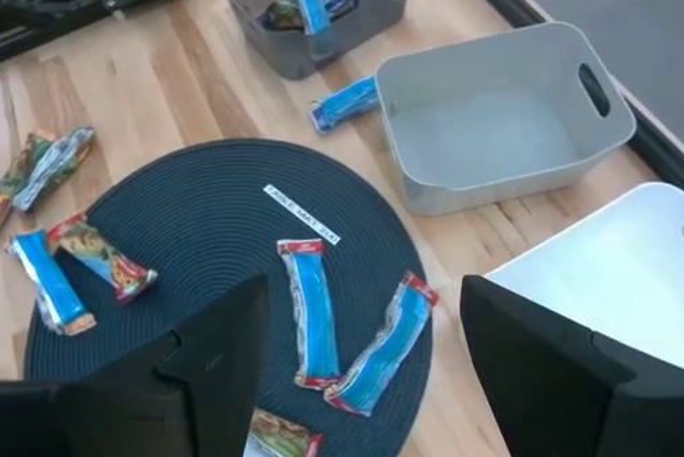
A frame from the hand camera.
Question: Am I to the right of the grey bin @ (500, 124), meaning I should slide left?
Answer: Nope.

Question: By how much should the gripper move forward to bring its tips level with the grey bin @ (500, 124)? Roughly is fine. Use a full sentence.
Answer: Along where the gripper points, the separation between its tips and the grey bin @ (500, 124) is 0.36 meters.

